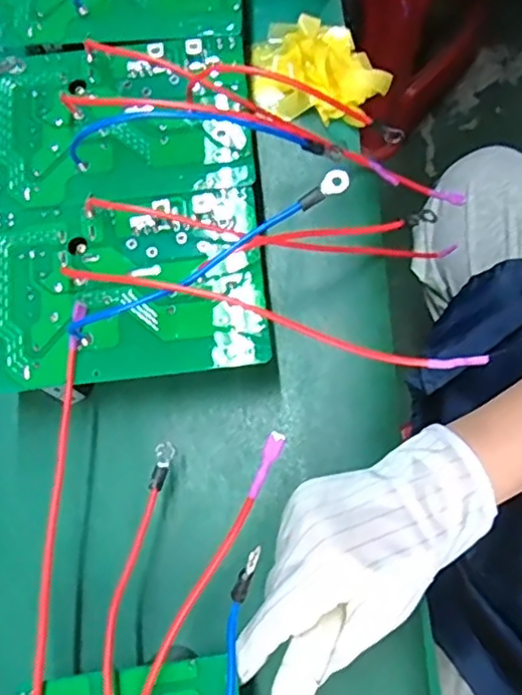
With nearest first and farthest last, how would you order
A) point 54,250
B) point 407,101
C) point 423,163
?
point 54,250 < point 407,101 < point 423,163

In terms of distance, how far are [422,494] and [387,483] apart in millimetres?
19

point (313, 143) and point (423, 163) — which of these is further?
point (423, 163)

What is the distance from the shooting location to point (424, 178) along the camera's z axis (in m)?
1.211

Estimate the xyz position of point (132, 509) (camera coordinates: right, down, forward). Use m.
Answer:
(-0.080, 0.101, 0.390)

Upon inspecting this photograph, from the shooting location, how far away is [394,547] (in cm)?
31.4

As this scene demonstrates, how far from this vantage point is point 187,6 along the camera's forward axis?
0.415m

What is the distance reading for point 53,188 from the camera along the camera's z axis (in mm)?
382

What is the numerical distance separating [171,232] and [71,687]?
248 millimetres

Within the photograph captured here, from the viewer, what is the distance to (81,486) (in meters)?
0.389

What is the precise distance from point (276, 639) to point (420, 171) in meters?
1.059

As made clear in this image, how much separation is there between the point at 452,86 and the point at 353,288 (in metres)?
0.934

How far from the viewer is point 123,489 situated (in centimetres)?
39.2

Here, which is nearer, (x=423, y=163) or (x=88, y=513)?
(x=88, y=513)

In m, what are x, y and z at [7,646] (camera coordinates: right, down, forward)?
(-0.142, 0.167, 0.351)

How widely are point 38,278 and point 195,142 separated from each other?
124 mm

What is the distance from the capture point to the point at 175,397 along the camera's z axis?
403 millimetres

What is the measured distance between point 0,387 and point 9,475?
66mm

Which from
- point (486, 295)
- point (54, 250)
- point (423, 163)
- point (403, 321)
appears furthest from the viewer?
point (423, 163)

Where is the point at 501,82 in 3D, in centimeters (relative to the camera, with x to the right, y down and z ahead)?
(46.2, -50.9, 122.7)

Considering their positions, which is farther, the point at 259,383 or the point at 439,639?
the point at 439,639

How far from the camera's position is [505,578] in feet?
1.490

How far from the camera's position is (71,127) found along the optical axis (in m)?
0.395
